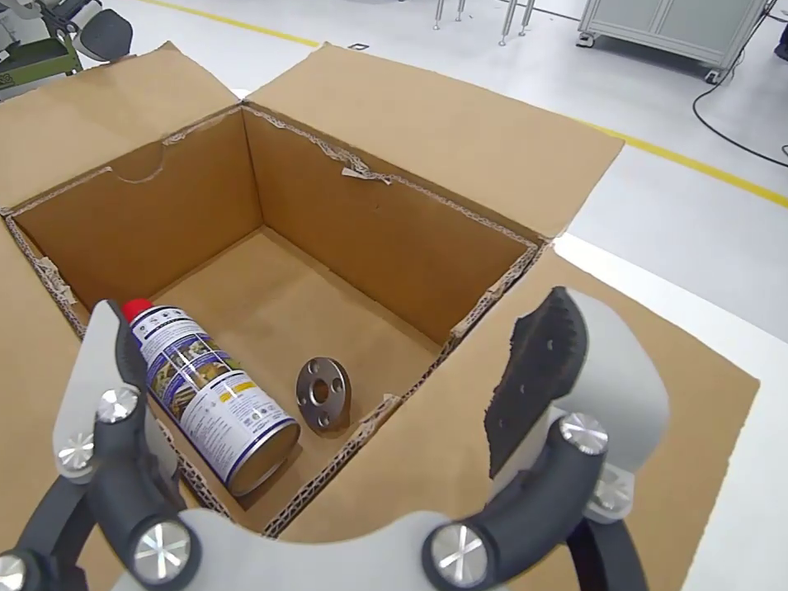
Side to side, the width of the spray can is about 6 cm.
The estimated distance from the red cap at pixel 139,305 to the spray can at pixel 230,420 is 16 cm.
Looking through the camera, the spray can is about 27 cm away.
